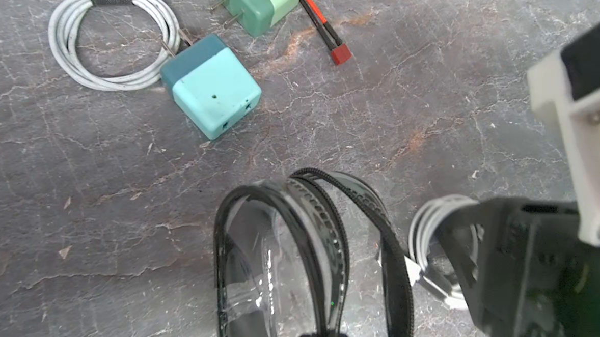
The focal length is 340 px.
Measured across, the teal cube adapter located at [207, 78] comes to 4.3 cm.
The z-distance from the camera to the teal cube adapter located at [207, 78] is 19.7 cm.
